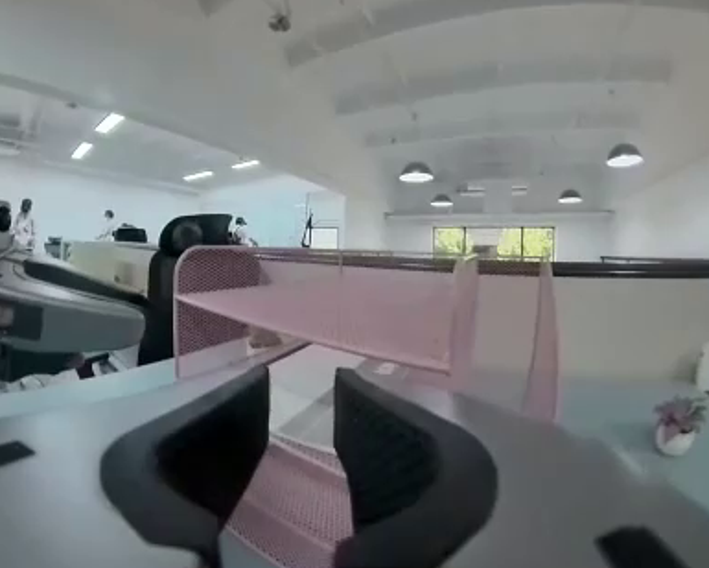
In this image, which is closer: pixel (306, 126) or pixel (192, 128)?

pixel (192, 128)

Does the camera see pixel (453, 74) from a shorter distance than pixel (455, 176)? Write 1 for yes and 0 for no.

1

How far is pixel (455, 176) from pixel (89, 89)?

6.04 metres

